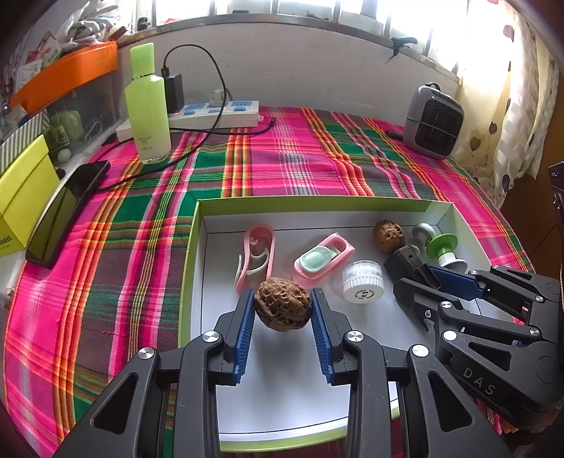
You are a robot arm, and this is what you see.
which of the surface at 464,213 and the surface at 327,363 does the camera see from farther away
surface at 464,213
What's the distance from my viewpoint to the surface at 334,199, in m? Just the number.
0.158
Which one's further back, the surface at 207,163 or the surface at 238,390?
surface at 207,163
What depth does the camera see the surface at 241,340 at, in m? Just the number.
0.077
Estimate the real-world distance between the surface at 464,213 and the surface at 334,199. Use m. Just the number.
0.234
